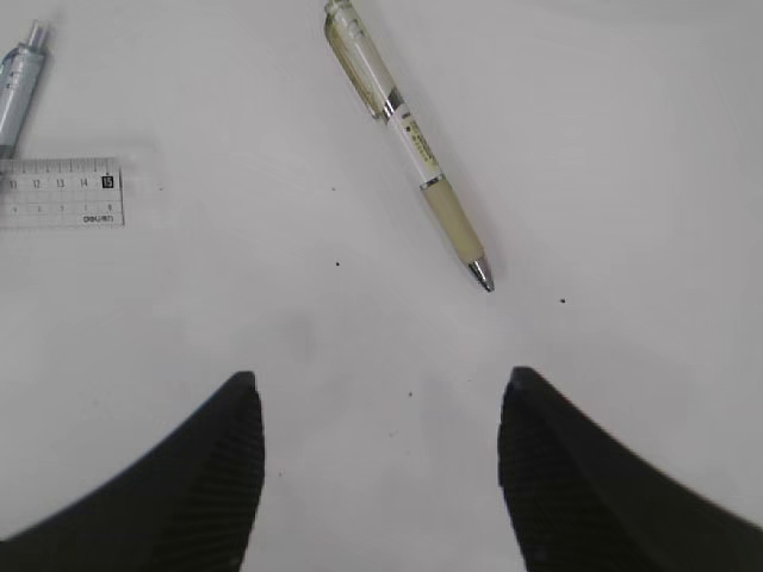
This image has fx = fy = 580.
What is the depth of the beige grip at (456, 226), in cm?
24.6
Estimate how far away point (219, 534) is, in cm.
9.2
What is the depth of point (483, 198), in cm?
25.5
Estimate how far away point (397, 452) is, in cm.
27.0
